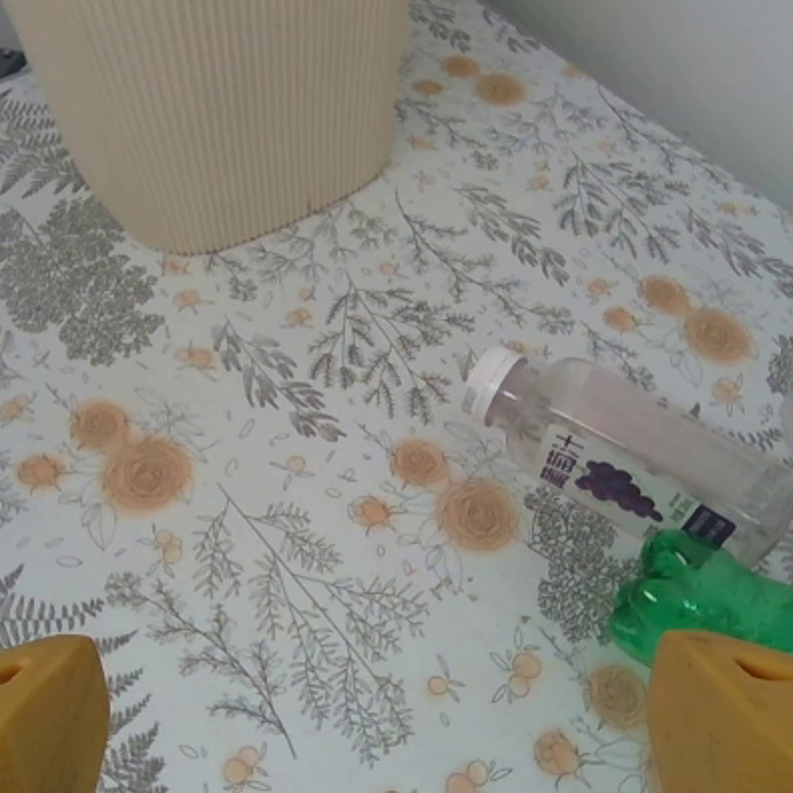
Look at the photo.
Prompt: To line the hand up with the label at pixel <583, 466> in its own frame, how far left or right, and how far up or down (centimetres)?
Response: right by 10.0 and down by 13.1

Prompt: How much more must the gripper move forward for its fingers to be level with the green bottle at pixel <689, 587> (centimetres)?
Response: 19.1

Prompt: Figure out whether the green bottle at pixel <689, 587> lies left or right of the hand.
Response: right

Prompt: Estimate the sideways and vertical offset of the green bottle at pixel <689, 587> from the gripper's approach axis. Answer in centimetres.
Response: right by 13.2 and down by 15.0

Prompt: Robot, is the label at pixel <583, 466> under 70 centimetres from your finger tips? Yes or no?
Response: Yes.

